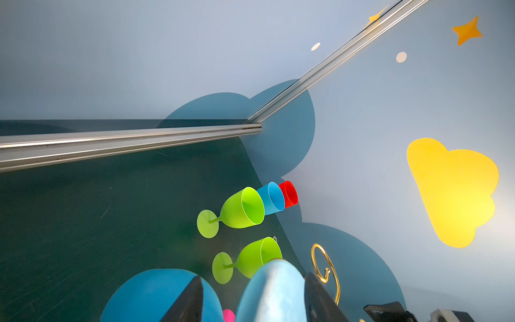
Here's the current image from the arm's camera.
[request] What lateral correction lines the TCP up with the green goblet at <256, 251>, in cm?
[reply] right 1.0cm
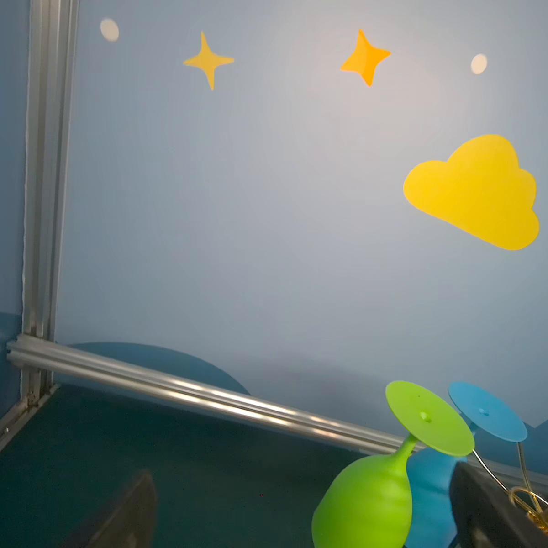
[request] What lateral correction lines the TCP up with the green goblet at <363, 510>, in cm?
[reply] right 5.6cm
